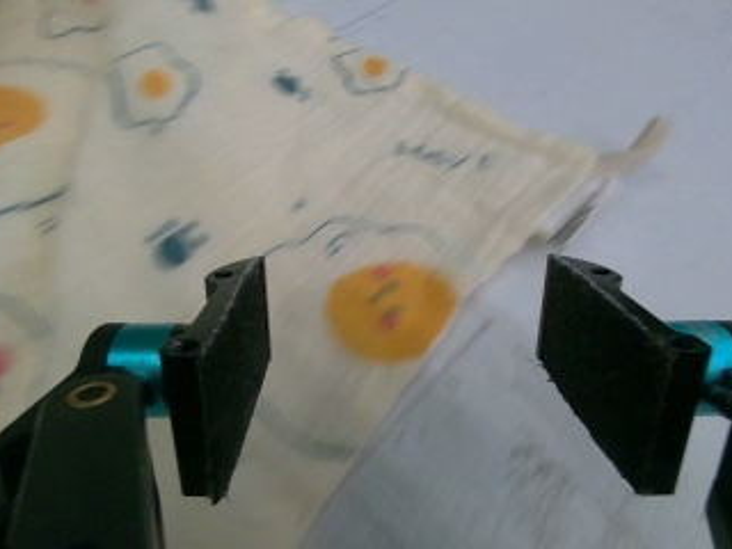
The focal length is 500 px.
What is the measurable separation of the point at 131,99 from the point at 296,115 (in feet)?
0.203

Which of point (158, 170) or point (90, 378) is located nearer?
point (90, 378)

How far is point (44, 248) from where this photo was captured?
0.147 m

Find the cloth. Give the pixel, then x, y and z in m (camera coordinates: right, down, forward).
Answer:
(99, 147), at (-0.093, -0.044, 0.170)

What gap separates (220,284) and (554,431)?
97 mm

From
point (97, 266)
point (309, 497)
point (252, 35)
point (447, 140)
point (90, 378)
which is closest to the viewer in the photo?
point (90, 378)

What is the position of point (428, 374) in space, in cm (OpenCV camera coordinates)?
(1.7, 2.8, 13.9)

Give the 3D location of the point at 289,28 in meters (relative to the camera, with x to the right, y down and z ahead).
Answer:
(-0.034, -0.107, 0.216)

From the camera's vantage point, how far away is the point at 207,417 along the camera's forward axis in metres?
0.069

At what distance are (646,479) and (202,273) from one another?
121 millimetres

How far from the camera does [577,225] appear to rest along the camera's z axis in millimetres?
172

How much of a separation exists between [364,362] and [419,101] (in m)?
0.112

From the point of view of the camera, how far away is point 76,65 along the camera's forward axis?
0.191 m

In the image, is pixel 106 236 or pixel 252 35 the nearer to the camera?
pixel 106 236

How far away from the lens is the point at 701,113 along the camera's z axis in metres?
0.212

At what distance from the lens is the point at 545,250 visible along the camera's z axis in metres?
0.165

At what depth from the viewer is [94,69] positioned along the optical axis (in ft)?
0.625

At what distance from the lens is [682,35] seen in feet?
0.796
